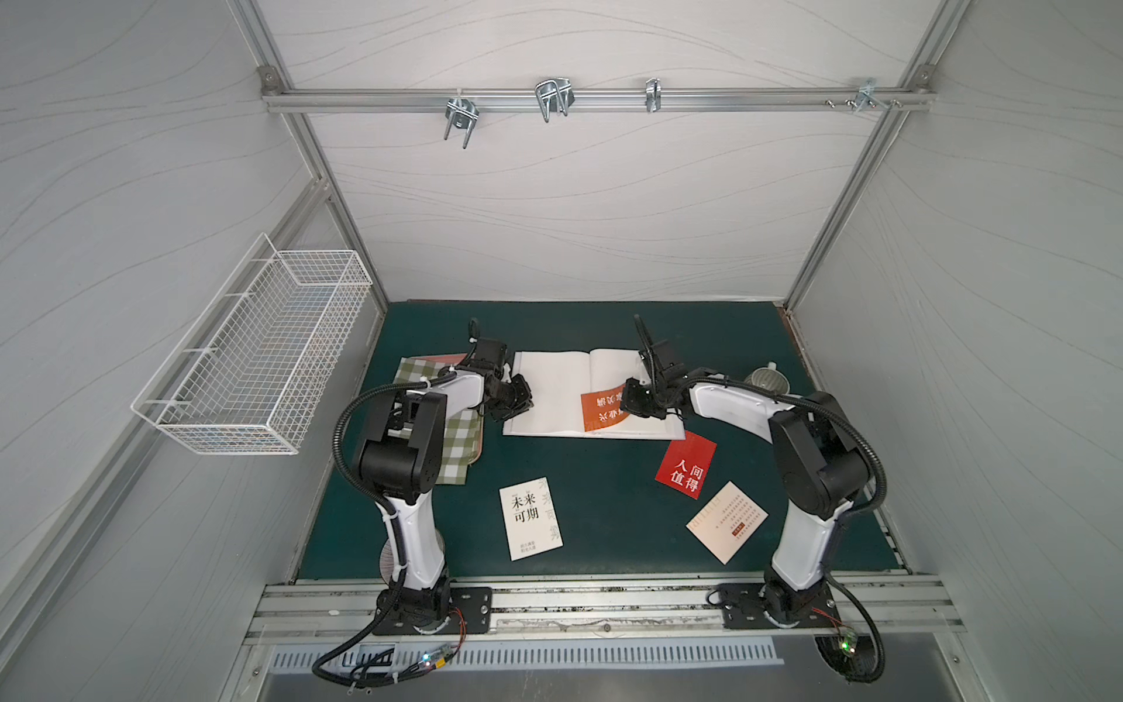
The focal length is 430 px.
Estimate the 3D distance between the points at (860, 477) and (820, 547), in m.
0.132
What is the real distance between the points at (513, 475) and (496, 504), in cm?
6.6
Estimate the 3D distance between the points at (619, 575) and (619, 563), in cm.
2.5
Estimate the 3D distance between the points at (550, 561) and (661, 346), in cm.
45.6
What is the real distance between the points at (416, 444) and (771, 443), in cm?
44.2
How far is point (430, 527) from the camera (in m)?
0.626
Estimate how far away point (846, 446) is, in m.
0.524
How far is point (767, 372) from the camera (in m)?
1.011
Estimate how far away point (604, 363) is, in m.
1.093
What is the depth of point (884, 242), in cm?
91.0
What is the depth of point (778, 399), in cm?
56.5
